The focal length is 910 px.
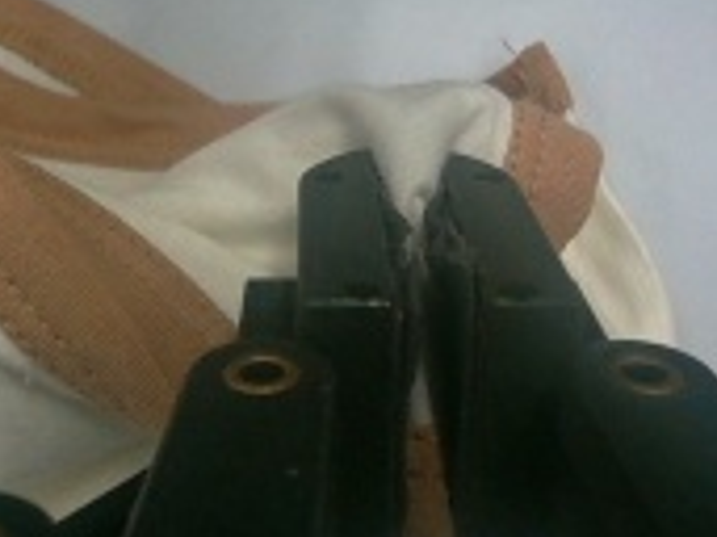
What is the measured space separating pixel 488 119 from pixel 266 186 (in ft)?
0.110

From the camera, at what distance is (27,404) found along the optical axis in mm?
116

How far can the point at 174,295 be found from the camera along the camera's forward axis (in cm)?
12.0

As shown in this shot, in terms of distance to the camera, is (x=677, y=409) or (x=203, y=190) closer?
(x=677, y=409)

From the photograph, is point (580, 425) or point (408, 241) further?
point (408, 241)

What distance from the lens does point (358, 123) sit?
12.6 cm

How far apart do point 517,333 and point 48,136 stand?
10.6 cm

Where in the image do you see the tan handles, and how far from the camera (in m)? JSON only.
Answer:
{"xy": [56, 86], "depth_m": 0.162}

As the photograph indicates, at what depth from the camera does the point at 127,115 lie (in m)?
0.155

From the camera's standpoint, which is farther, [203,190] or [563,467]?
[203,190]

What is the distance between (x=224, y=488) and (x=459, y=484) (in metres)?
0.028

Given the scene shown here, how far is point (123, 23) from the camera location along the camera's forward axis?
16.4 cm

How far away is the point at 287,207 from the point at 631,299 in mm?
49

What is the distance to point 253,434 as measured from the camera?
0.217ft

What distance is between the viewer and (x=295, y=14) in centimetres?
15.9

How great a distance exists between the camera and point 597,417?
69 mm

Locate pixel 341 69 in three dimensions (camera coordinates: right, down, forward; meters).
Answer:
(-0.003, -0.034, 0.155)

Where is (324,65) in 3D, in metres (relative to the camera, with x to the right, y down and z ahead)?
(-0.006, -0.035, 0.156)
